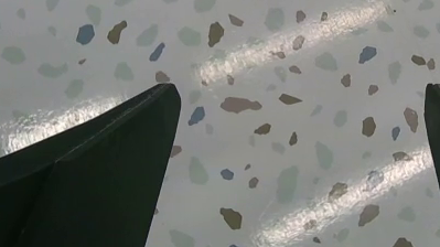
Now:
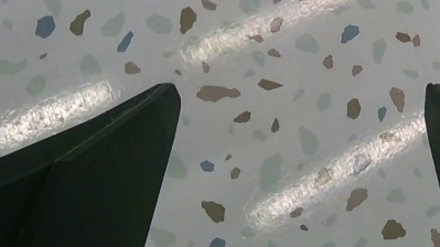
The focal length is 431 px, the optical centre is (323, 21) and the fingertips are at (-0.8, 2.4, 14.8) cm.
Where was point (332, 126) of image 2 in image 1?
[347, 142]
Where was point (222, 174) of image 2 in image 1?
[240, 183]
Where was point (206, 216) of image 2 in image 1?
[224, 223]
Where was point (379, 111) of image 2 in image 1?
[393, 131]
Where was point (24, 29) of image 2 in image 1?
[67, 35]
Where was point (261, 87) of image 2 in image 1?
[282, 101]
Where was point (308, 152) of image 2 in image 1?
[323, 166]
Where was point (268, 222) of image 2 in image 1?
[283, 232]
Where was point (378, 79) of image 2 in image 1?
[393, 100]
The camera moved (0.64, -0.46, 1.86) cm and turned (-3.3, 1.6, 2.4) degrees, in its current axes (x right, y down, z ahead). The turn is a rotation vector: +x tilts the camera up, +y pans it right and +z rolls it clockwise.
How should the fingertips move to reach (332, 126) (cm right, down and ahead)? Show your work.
Same point in image 1: (347, 142)
Lens distortion: small
Corrected for the turn = (347, 142) rotated by (3.3, -1.6, -2.4) degrees = (339, 115)
Parallax in y = 115 - 126 = -11 px
Pixels from centre = 115 - 21 = 94 px
Depth = (focal length * move down - pixels from centre * move ahead) / parallax = (431 * (-0.46) - 94 * 1.86) / (-11) = (-198.26 - 174.84) / (-11) = -373.1 / (-11) = 33.9 cm
Right of the camera = (x - centre x) * depth / focal length = (332 - 323) * 33.9 / 431 = 0.7 cm
Down from the camera = (y - centre y) * depth / focal length = (126 - 21) * 33.9 / 431 = 8.3 cm
Offset = (right, down, depth) - fingertips = (0.7, 8.3, 33.9) - (-0.8, 2.4, 14.8) = (1.5, 5.9, 19.1) cm
Between the fingers? no
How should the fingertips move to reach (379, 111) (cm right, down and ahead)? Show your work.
Same point in image 1: (393, 131)
Lens distortion: small
Corrected for the turn = (393, 131) rotated by (3.3, -1.6, -2.4) degrees = (384, 102)
Parallax in y = 102 - 111 = -9 px, too small to triangulate
Estimated depth ~ 34.8 cm
Right of the camera = (x - centre x) * depth / focal length = (379 - 323) * 34.8 / 431 = 4.5 cm
Down from the camera = (y - centre y) * depth / focal length = (111 - 21) * 34.8 / 431 = 7.3 cm
Offset = (right, down, depth) - fingertips = (4.5, 7.3, 34.8) - (-0.8, 2.4, 14.8) = (5.3, 4.9, 20.0) cm
Between the fingers? no
